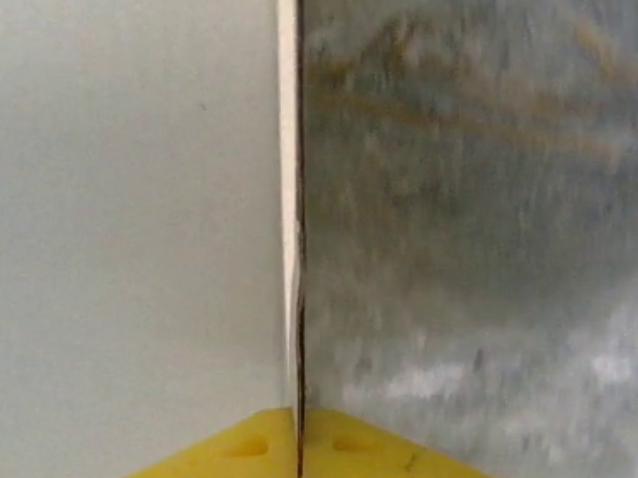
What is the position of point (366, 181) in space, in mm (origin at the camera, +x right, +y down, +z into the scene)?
(7, -9, 102)

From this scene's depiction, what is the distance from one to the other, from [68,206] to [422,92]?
6.0 centimetres

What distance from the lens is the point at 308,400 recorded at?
11.7 centimetres

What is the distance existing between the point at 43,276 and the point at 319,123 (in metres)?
0.06

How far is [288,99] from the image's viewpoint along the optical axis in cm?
9.9

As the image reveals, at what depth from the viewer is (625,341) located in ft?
0.35

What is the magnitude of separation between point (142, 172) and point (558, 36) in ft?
0.21

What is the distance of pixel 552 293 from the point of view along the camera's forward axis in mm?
106

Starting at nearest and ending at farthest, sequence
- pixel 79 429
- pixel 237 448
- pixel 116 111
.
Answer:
pixel 237 448, pixel 116 111, pixel 79 429

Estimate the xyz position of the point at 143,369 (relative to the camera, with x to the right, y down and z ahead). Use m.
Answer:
(-0.031, 0.023, 0.118)

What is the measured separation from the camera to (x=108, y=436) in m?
0.12

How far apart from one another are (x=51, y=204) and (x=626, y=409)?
0.330 feet

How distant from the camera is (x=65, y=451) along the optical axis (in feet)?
0.42

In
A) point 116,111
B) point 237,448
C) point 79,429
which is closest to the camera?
point 237,448

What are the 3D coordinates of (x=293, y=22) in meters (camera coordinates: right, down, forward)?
(-0.004, -0.031, 0.095)

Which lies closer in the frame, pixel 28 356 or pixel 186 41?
pixel 186 41

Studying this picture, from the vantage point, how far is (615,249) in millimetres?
103

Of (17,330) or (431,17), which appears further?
(17,330)

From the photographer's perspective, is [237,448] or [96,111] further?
[96,111]

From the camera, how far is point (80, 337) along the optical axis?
0.12 meters

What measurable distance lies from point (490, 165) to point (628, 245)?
0.080 ft

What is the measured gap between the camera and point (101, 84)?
3.95 inches

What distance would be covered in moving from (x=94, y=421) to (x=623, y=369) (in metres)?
0.09
